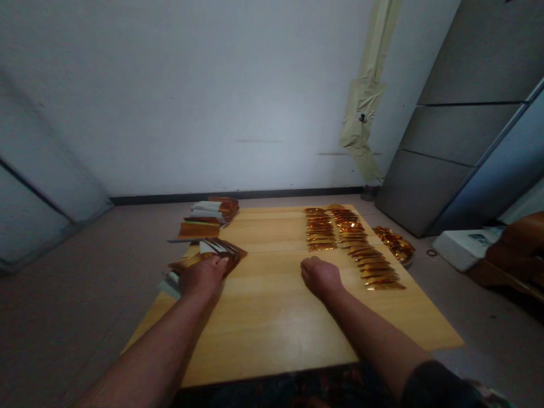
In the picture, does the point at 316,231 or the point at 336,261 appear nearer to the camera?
the point at 336,261

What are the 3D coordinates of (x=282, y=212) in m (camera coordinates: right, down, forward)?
(0.044, 0.044, 0.733)

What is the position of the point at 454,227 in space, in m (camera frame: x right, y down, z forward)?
(1.355, 0.236, 1.125)

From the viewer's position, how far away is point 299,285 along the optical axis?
424 mm

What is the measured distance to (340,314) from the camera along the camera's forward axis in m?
0.324

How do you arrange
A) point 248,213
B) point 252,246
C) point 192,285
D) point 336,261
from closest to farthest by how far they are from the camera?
1. point 192,285
2. point 336,261
3. point 252,246
4. point 248,213

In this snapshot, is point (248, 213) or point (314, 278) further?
point (248, 213)

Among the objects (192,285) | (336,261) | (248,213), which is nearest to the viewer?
(192,285)

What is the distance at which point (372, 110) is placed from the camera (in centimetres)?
130.4

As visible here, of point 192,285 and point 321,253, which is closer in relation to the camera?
point 192,285

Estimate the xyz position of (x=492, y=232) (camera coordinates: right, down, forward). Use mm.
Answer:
(1448, 258, 949)

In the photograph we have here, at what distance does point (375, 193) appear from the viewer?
1634 mm

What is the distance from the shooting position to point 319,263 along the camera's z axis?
41.0cm

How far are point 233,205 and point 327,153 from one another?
120.9 centimetres

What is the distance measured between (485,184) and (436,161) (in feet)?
1.046

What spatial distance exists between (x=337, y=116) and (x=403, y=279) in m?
1.509

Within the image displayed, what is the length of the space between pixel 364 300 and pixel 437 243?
1030mm

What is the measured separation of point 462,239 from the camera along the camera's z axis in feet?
2.929

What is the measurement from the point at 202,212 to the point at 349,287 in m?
0.526

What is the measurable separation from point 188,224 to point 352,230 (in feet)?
1.818

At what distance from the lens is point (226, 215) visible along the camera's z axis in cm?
67.7

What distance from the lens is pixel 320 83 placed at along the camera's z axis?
1216 mm

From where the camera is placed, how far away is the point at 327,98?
49.70 inches
